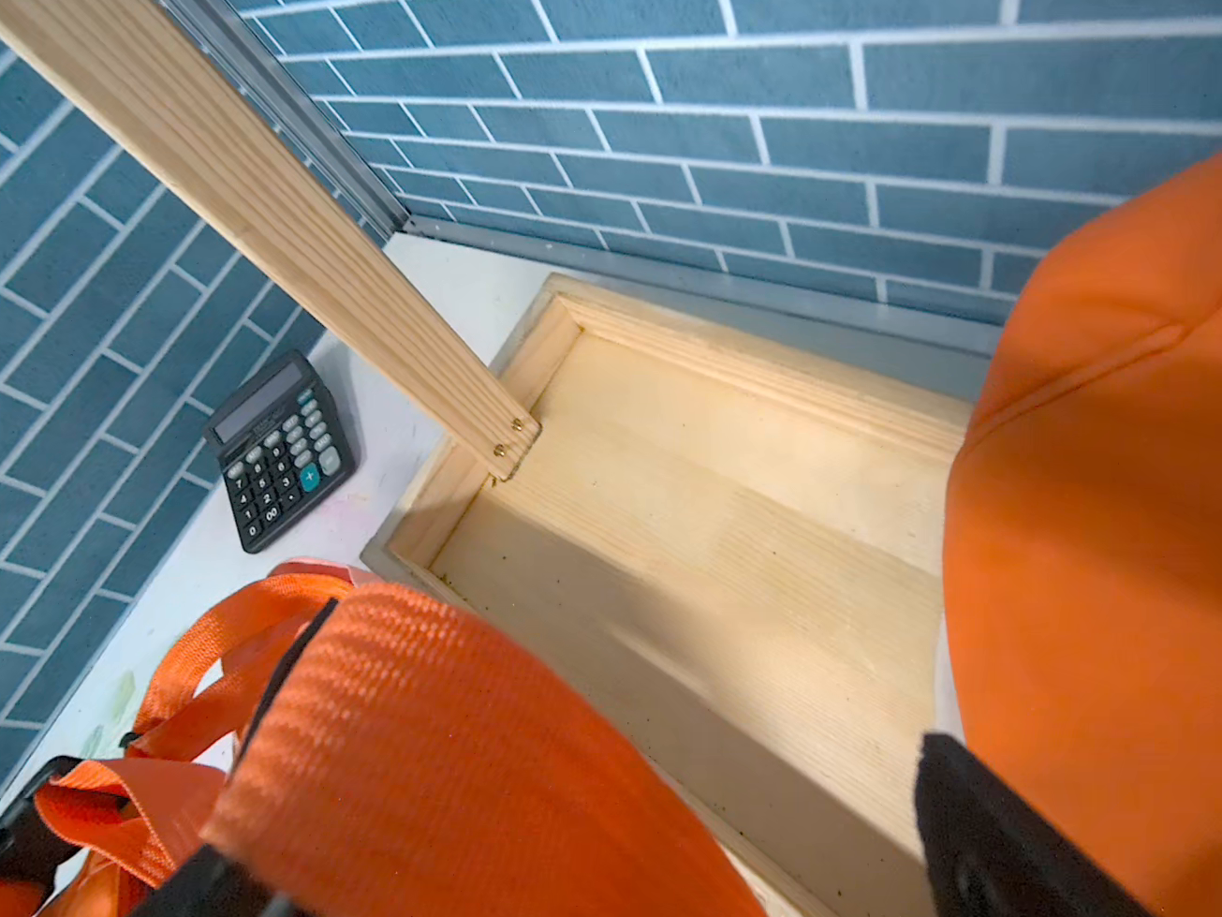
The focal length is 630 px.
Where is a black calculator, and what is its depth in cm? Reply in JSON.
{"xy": [278, 442], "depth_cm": 56.3}
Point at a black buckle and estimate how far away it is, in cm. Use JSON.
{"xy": [22, 851], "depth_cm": 28.3}
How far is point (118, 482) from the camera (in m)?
0.596
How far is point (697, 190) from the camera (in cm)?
43.2
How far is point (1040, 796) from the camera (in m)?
0.223
